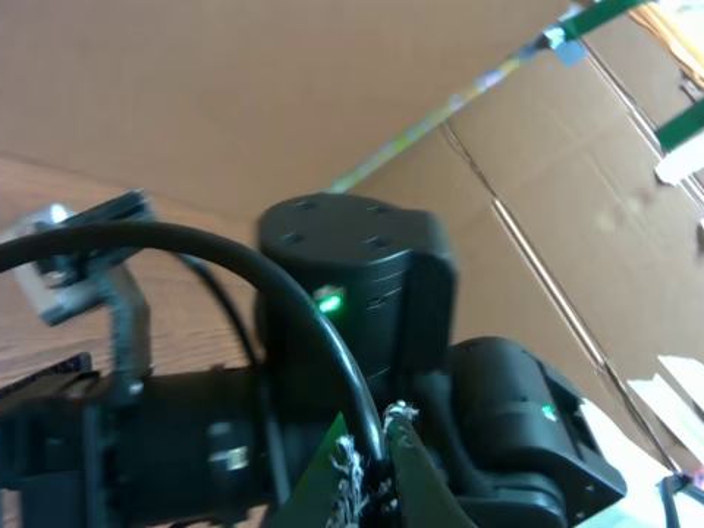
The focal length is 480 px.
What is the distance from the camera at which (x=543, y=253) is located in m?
0.921

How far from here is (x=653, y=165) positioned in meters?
0.849

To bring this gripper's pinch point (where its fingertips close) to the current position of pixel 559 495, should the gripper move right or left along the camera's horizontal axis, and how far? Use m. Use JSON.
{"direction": "right", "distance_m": 0.074}

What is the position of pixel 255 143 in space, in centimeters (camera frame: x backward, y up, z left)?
(-82.6, 20.7, 16.3)

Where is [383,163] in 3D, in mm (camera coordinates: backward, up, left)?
(-1092, 230, -74)

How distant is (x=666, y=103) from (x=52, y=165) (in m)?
1.017

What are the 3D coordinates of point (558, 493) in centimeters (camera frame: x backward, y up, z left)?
(-17.3, -8.6, -7.7)

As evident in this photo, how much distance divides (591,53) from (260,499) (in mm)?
1027

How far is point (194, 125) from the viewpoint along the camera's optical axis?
716 millimetres

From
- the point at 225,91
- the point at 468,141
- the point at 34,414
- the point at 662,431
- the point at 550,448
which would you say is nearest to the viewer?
the point at 34,414

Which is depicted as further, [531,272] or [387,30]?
[531,272]

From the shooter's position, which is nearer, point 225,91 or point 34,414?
point 34,414

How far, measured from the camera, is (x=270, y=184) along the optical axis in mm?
960

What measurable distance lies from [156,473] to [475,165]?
937 mm

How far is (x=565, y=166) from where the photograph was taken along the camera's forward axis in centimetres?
91.6

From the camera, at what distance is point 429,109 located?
3.282 ft

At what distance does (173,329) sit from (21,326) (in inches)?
7.67

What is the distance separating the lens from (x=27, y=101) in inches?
21.91

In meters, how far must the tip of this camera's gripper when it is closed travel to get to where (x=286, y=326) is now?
0.079

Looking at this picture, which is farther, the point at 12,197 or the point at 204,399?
the point at 12,197

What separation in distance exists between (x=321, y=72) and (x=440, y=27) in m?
0.218

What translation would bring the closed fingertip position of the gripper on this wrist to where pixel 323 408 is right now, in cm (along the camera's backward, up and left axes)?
(-8.2, -2.0, 1.5)

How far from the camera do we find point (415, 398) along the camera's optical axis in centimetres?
18.4

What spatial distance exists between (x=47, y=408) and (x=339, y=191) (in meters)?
1.000

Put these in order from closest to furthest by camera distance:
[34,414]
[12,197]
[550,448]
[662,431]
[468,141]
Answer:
[34,414] → [550,448] → [12,197] → [662,431] → [468,141]

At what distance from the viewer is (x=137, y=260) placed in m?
0.681

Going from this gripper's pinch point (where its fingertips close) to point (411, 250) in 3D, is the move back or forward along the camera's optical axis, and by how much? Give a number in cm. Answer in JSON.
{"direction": "forward", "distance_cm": 6.3}
